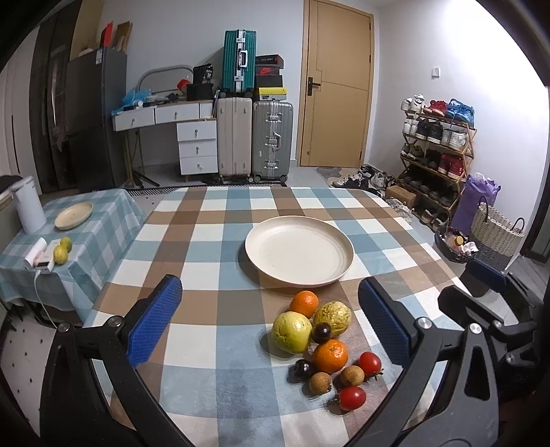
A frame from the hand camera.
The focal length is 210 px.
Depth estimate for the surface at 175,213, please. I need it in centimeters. About 50.5 cm.
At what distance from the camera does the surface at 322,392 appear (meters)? About 0.160 m.
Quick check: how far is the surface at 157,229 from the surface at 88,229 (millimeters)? About 403 mm.
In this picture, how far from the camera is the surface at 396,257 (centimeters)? About 38.6 cm.
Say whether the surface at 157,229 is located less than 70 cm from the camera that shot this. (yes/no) Yes.
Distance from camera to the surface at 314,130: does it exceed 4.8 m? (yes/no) No.
